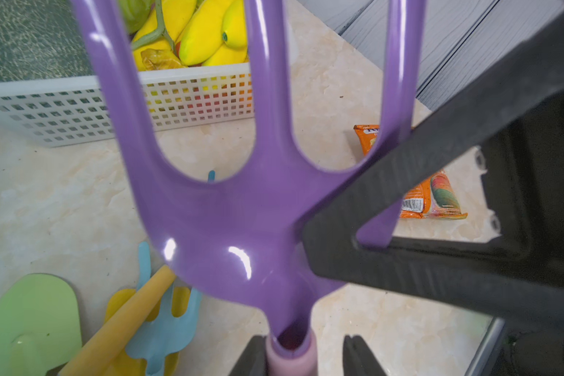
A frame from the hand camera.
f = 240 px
Query: In this photo, with respect to the white basket at pixel 55,110, does the orange snack packet at pixel 431,200 appear left or right?
Result: Right.
Query: gripper needs to close in on the white basket at pixel 55,110 — up or down in the frame?
Result: Up.
